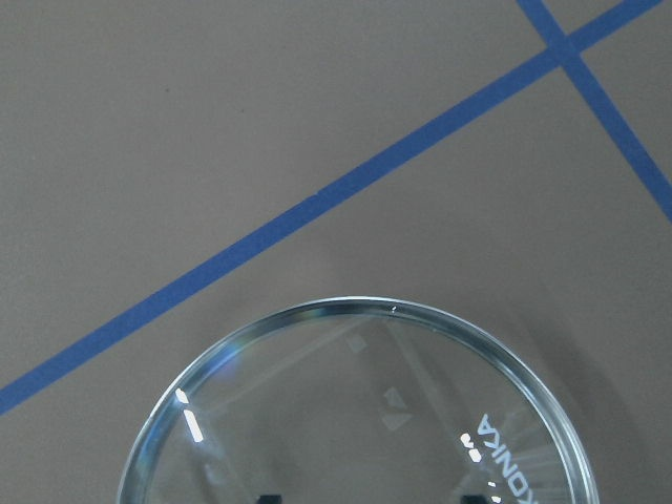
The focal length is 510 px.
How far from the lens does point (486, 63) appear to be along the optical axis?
240 mm

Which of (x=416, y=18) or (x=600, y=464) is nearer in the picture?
(x=600, y=464)

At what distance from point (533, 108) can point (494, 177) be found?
38 mm

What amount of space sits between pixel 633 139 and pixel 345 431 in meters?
0.18

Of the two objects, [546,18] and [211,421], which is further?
[546,18]

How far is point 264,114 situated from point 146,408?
146mm

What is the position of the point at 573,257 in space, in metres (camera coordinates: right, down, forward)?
(0.088, 0.002, 0.231)

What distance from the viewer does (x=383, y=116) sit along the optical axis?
0.24 metres

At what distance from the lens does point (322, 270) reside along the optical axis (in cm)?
23.5

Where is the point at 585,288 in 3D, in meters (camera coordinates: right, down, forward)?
(0.093, 0.016, 0.230)

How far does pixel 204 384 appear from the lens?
21.5 centimetres

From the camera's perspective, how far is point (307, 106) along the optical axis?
0.795 feet

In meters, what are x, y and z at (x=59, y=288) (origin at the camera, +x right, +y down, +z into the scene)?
(-0.148, 0.017, 0.236)

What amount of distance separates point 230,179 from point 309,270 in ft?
0.19

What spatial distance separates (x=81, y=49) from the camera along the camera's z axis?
0.25 metres

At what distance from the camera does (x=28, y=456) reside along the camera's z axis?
229 millimetres

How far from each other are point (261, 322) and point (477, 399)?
0.10 meters

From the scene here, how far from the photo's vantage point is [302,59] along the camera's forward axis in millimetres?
245

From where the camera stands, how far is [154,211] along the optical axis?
0.783 ft

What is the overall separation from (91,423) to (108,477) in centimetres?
2.5

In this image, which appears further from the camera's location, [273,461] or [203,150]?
[203,150]
